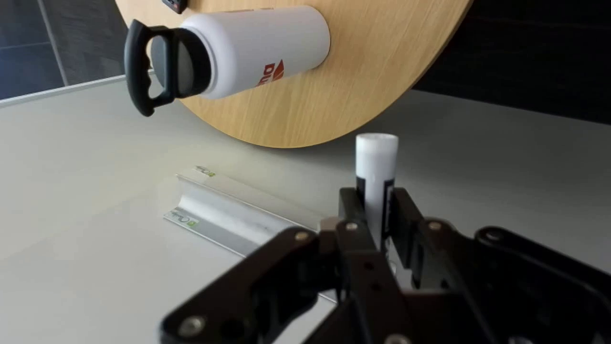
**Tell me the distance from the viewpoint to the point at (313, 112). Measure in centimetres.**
Somewhere near 56.7 cm.

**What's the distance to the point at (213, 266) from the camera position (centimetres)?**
Close to 39.0 cm.

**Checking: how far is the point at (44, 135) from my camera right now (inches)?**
Around 27.3 in.

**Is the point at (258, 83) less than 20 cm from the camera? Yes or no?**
no

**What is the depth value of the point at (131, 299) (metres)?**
That's 0.350 m.

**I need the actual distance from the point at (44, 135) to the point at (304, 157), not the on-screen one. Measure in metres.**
My estimate is 0.518 m.

